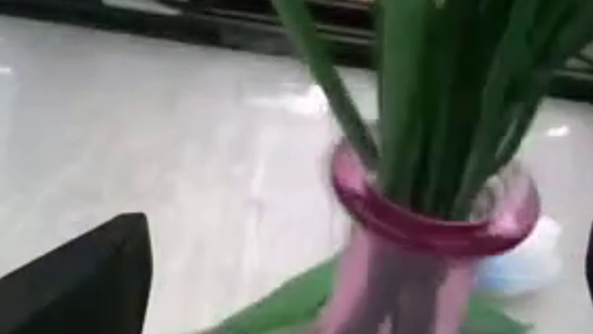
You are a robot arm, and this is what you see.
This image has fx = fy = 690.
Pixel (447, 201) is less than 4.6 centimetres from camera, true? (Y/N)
N
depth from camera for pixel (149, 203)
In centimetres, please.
31.0 centimetres
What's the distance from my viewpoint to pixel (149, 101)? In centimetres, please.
37.7 centimetres
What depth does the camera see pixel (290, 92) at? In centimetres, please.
40.2 centimetres
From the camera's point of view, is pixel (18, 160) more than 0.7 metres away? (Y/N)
N
